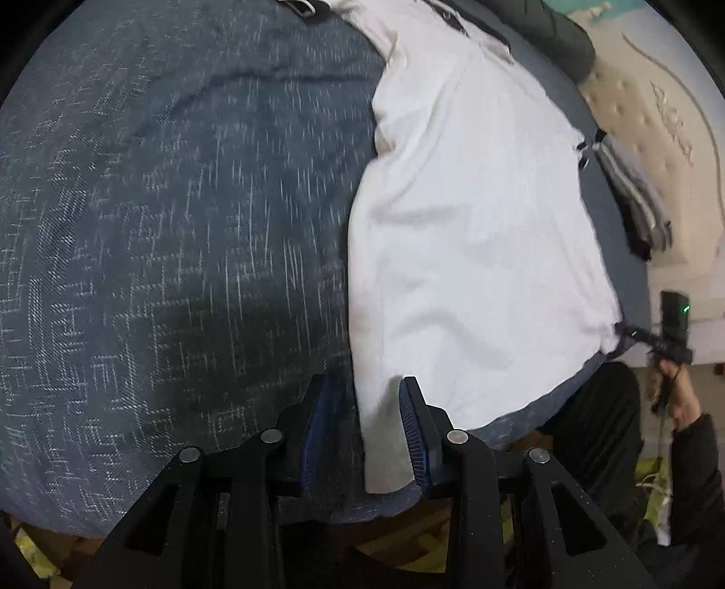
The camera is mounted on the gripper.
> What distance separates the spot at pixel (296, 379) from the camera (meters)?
0.12 m
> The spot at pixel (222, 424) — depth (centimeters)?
10 cm
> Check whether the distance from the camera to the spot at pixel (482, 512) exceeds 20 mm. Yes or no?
yes
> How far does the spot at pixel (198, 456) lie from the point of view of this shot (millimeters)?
63 mm
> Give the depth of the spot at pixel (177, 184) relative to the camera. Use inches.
4 in
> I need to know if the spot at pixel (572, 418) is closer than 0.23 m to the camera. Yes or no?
no
